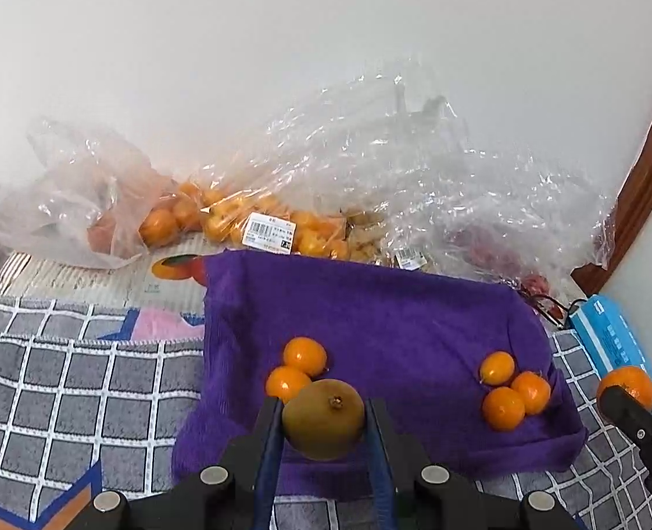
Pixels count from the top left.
I'd like to know which is nearer the camera: the kiwi-like brown-green fruit at (324, 418) or the purple towel at (387, 320).
Should be the kiwi-like brown-green fruit.
I'd like to know the distance between the point at (244, 256) and the purple towel at (387, 320). Give it in centimeters. No need to be exact.
15 centimeters
how much further is the point at (421, 358) than the point at (550, 454) from the cam
Give it in centimeters. No need to be exact.
It's 9 centimeters farther away.
how far away is the point at (498, 248) from the camera in this shot
Give it in centimeters. No need to be exact.
Depth: 38 centimeters.
Find the depth of the point at (244, 256). Give it in centimeters. No need to be exact.
Maybe 33 centimeters.
is the point at (484, 79) closer than 20 centimeters to the camera
(yes/no)
no
